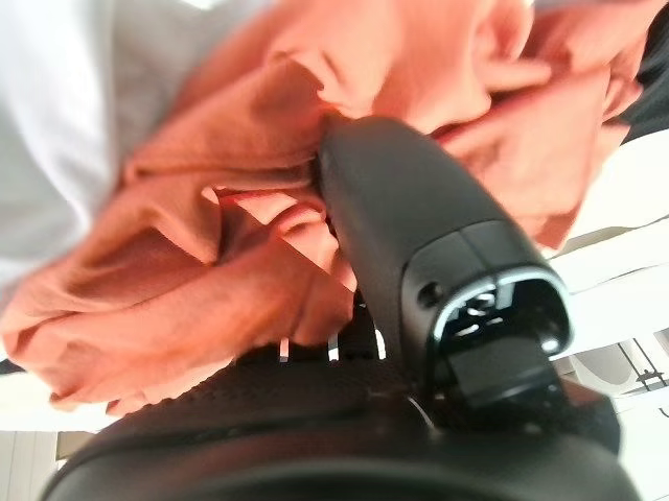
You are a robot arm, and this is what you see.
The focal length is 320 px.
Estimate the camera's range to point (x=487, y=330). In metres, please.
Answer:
0.052 metres
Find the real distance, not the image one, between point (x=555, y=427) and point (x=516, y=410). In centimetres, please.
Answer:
0.6 centimetres
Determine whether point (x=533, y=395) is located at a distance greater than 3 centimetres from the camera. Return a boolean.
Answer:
true
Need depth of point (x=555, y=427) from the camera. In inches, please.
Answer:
1.9 inches
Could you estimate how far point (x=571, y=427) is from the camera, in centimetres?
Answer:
4.7 centimetres
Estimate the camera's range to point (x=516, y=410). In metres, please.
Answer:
0.048 metres
